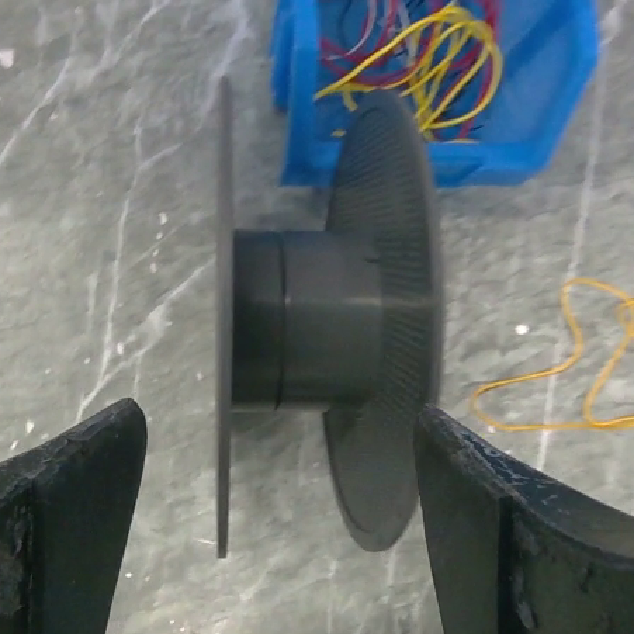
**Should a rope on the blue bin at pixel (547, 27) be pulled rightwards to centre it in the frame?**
No

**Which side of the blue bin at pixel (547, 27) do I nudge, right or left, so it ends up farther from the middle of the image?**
Left

